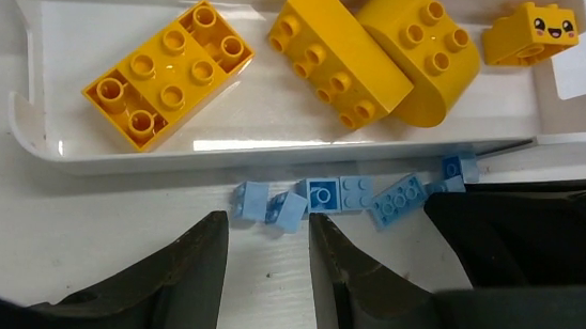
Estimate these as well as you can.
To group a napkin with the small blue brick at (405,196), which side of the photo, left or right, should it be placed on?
Right.
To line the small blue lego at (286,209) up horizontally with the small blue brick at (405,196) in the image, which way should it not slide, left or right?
Left.
